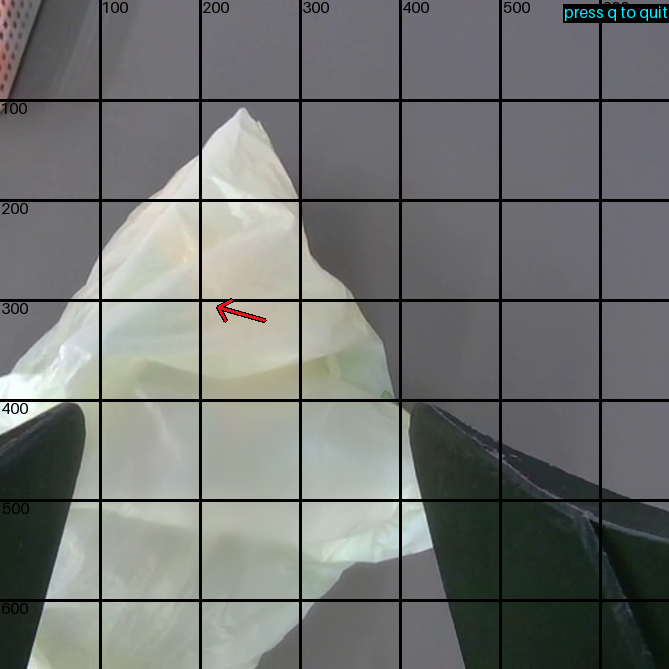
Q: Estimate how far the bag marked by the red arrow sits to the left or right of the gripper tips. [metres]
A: 0.014m to the left
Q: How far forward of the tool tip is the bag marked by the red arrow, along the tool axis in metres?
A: Approx. 0.088m
